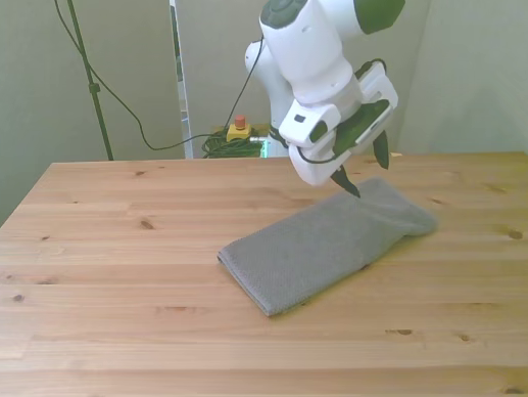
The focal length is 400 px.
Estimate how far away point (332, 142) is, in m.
0.598
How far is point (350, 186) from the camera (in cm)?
66.0
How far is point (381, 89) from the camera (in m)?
0.603
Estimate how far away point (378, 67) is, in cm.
60.2
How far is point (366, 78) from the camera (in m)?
0.597
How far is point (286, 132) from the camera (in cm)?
57.8
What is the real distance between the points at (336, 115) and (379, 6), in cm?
14.3
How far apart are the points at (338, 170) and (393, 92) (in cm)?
14.4
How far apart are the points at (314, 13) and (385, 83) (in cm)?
19.0
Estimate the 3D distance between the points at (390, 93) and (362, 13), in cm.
14.3
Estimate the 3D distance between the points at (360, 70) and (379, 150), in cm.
14.4
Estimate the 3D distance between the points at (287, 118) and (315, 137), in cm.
5.7
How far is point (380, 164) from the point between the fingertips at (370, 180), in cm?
3.3
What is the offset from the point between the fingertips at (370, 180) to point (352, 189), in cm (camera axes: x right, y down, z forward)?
-3.9, 1.6, -2.9
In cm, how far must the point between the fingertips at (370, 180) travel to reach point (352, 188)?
5.1
